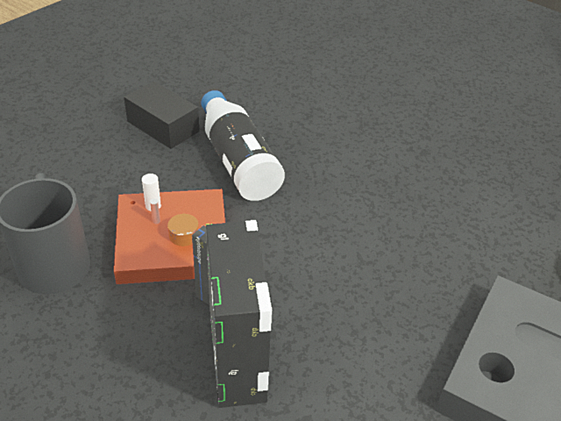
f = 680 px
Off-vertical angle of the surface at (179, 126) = 0°
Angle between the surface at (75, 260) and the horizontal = 90°
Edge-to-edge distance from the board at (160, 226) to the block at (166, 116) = 10 cm
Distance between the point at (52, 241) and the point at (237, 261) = 19 cm
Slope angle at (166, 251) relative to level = 0°
